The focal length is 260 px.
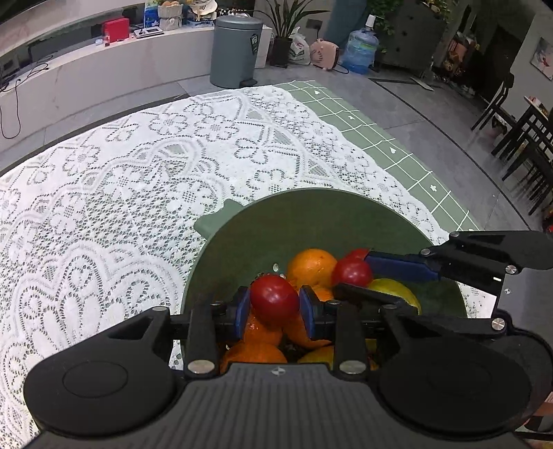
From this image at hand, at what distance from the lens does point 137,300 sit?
0.189 metres

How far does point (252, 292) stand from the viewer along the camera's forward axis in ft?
0.502

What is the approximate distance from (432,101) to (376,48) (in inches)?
33.38

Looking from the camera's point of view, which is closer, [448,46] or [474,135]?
[474,135]

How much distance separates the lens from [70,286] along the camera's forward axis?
0.176 m

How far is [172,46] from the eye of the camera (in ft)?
3.312

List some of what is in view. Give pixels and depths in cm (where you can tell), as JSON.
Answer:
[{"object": "grey bin", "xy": [237, 52], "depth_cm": 106.2}, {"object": "white lace cloth", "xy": [145, 193]}, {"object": "water bottle", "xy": [361, 52]}]

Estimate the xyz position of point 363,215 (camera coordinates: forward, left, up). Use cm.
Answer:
(19.8, -6.8, 1.3)

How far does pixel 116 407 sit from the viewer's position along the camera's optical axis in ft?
0.126

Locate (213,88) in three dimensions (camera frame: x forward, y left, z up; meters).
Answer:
(1.207, 0.348, 0.770)

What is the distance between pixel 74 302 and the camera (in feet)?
0.557

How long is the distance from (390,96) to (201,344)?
215.9 cm

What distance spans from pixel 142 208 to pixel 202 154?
103 millimetres

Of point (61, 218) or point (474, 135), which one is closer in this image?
point (61, 218)

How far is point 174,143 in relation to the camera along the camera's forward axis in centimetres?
30.4

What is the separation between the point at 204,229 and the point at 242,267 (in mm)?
46

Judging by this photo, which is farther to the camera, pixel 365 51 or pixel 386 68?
pixel 386 68

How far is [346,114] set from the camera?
0.441 m
